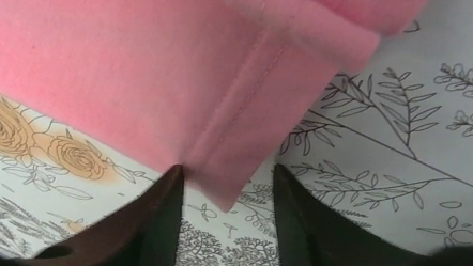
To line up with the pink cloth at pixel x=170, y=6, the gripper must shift left.
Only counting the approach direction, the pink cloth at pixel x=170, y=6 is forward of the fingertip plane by 0.6 in.
